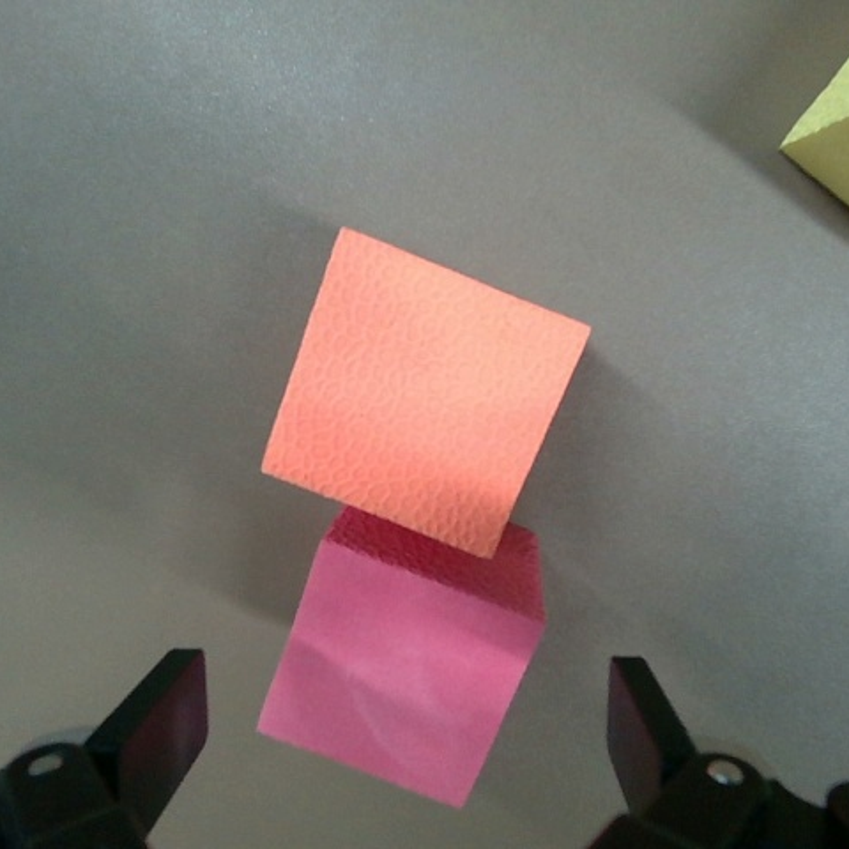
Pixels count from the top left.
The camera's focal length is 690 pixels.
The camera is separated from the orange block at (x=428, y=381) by 155 millimetres.
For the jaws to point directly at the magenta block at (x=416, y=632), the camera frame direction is up.
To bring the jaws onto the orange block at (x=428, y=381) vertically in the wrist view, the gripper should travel 74 millimetres up.
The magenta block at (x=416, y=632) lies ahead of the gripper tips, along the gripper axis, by 8 millimetres.
